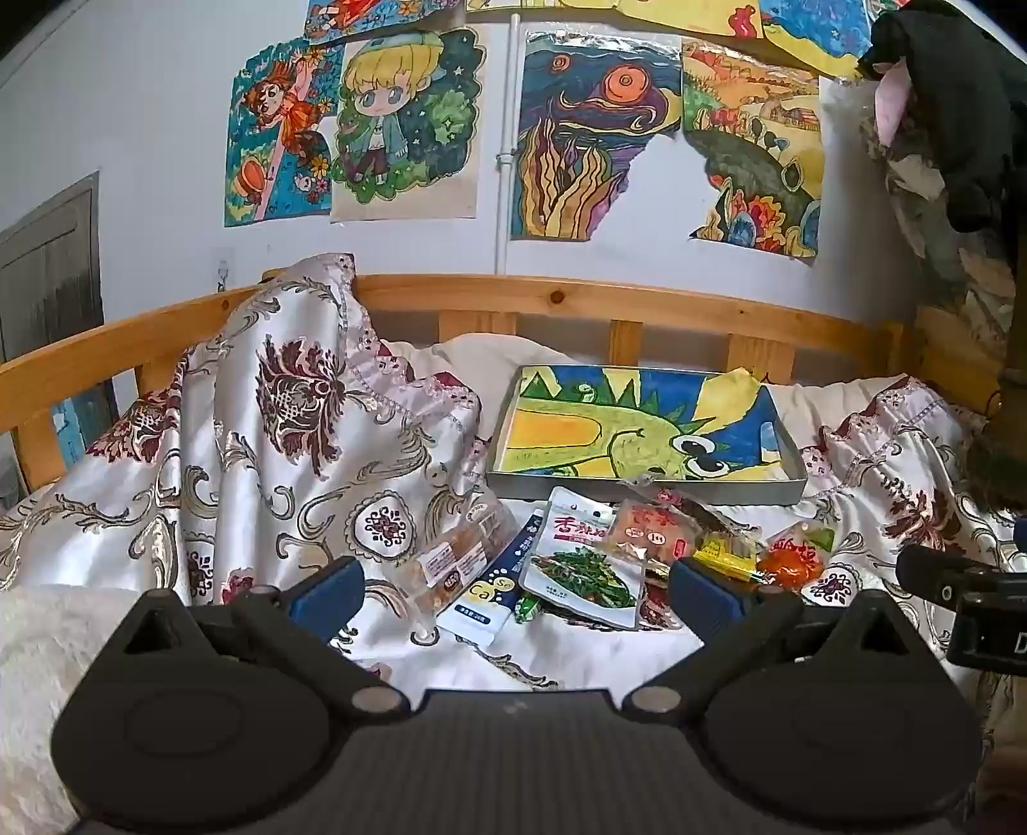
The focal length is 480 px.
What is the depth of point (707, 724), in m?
0.051
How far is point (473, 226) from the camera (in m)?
0.700
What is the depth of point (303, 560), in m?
0.333
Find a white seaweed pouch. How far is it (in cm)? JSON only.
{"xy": [569, 572], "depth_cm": 35.9}
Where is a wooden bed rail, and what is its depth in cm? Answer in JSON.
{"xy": [764, 334], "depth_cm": 65.2}
